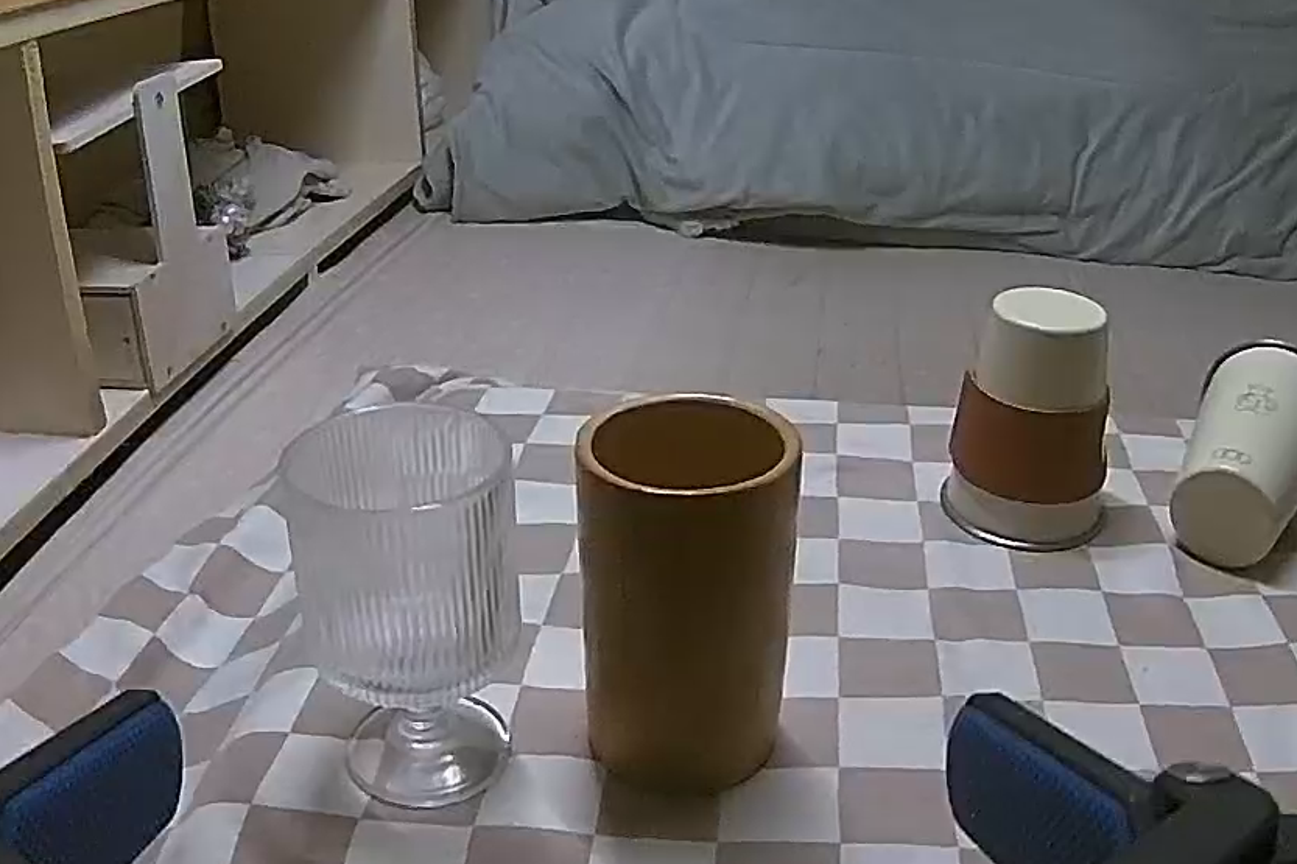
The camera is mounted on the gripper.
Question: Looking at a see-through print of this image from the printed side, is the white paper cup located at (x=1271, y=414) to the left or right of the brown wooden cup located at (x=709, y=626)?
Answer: Right

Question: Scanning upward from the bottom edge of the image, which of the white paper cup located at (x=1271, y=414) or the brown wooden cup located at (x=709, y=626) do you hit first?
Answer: The brown wooden cup

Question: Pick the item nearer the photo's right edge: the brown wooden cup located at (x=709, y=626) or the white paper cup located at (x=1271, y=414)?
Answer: The white paper cup

